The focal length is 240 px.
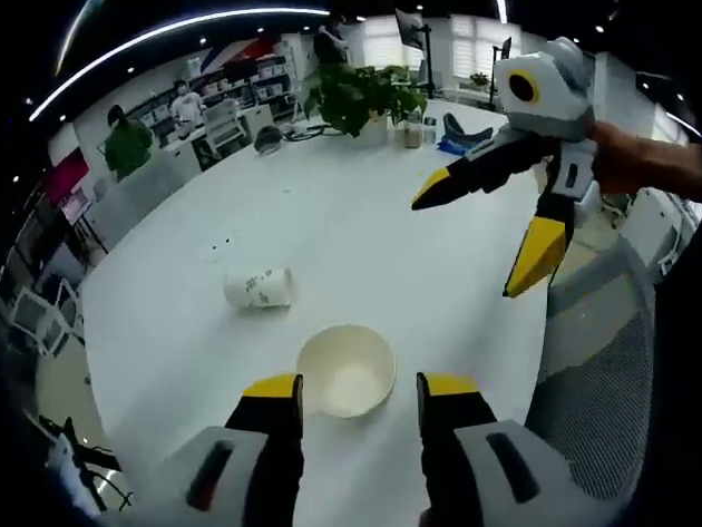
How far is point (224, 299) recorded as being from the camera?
0.356m

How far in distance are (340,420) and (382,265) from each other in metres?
0.236

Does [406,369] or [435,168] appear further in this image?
[435,168]

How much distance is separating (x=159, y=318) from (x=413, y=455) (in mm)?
477

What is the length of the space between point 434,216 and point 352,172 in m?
0.273

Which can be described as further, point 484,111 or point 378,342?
point 484,111

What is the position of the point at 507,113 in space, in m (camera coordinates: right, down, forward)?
(0.132, -0.129, 0.137)

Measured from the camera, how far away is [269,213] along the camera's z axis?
0.510 metres

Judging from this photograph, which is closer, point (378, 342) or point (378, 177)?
point (378, 342)

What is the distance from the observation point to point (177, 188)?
1.950m

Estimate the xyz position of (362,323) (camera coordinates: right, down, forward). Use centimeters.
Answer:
(1.5, 8.0, 30.6)

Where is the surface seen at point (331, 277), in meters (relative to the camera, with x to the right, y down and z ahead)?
(-0.030, 0.022, 0.364)

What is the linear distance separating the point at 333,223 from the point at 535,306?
1.290ft

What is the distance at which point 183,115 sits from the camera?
2.157 metres

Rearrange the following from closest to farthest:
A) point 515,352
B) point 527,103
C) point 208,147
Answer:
point 527,103
point 515,352
point 208,147

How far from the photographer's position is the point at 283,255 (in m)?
0.410

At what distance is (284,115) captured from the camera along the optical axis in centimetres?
417.9

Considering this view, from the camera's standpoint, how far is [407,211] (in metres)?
0.459

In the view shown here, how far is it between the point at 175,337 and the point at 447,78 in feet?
16.348

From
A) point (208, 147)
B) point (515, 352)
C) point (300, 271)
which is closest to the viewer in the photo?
point (515, 352)

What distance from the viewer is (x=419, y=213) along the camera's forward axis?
1.486 feet

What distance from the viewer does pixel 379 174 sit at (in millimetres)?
577

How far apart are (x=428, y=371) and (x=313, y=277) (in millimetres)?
219
